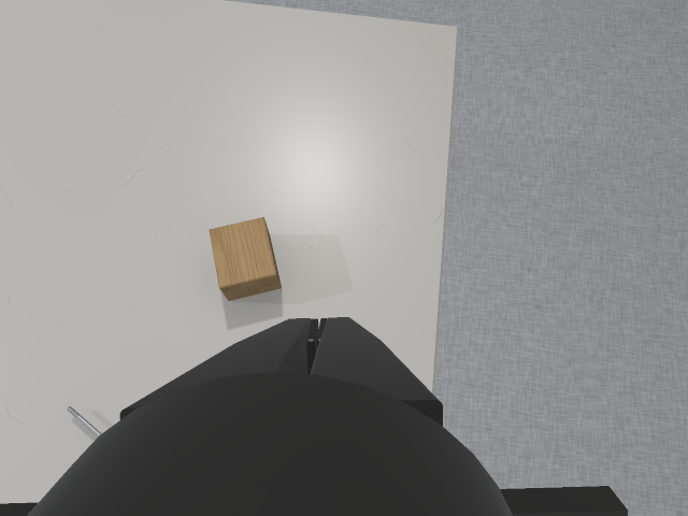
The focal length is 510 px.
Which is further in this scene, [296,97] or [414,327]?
[296,97]

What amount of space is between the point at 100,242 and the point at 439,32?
0.37m

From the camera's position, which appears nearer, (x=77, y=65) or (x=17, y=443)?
(x=17, y=443)

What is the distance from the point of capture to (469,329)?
1164 mm

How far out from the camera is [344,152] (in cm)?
44.8

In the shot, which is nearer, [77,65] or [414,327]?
[414,327]

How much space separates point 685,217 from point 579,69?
51.0 cm

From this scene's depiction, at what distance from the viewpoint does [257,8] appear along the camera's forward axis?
20.09 inches

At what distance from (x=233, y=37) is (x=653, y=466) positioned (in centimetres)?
114.7

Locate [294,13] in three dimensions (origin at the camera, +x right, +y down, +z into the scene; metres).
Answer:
(-0.050, -0.244, 0.508)

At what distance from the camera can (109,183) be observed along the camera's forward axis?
0.44m

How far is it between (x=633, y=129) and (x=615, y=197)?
0.23m

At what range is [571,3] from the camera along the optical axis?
153.9cm

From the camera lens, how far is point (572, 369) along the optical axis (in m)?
1.13

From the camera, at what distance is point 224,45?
0.49m

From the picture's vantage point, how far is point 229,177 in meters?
0.44

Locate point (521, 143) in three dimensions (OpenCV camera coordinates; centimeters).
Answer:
(47.8, -30.7, 135.2)
